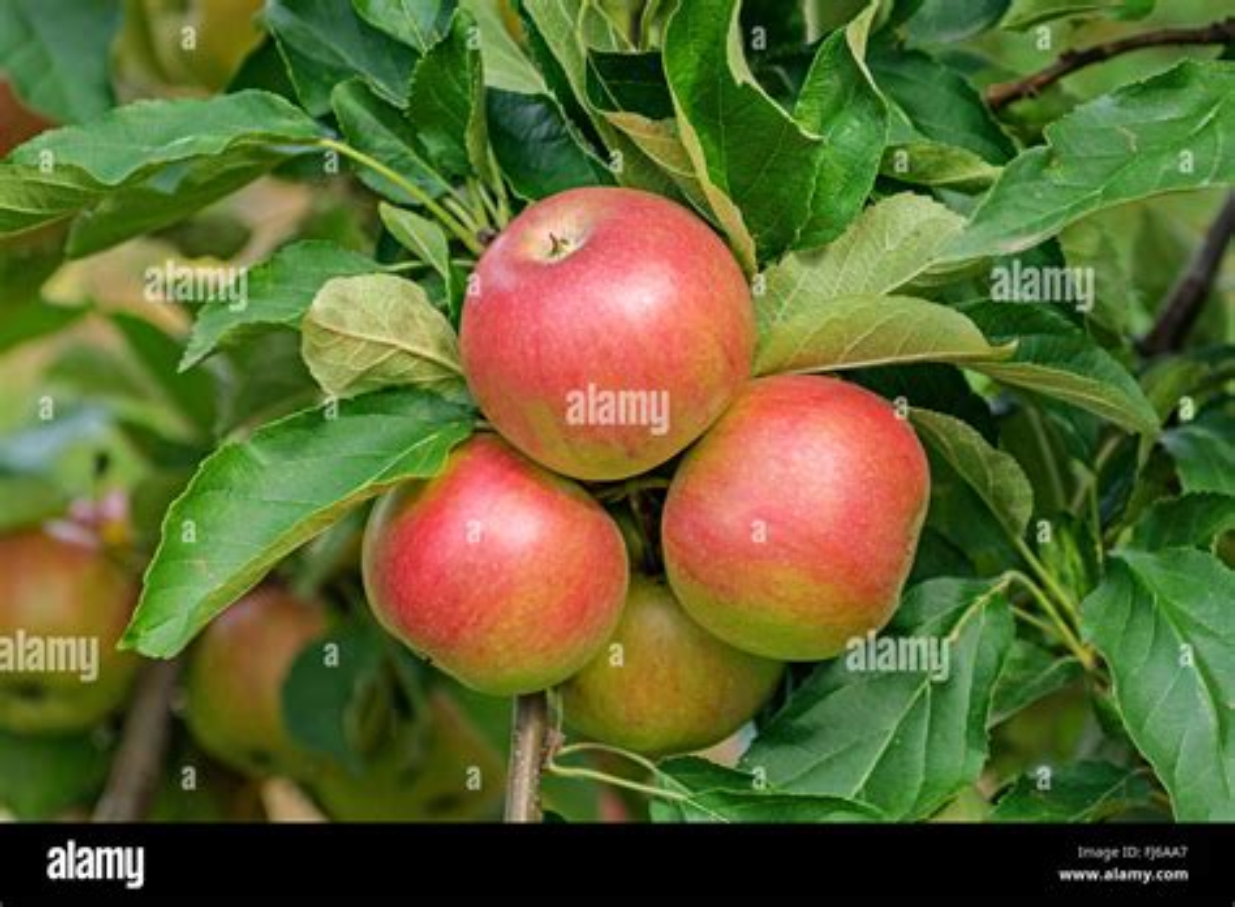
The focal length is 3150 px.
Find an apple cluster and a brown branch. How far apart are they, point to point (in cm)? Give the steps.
Apple cluster: at (603, 449), depth ≈ 78.4 cm
Brown branch: at (141, 746), depth ≈ 116.0 cm
Offset in the image plane ≈ 20.3 cm
Depth offset = 116.0 − 78.4 = 37.6 cm
Total distance = √(offset in the image plane² + depth offset²) = √(20.3² + 37.6²) = 42.7 cm
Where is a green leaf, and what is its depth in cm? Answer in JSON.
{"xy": [282, 501], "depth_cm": 77.8}
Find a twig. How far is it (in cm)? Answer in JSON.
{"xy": [410, 191], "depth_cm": 84.0}
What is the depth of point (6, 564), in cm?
115.5
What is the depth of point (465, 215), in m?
0.85
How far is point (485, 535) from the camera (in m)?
0.79
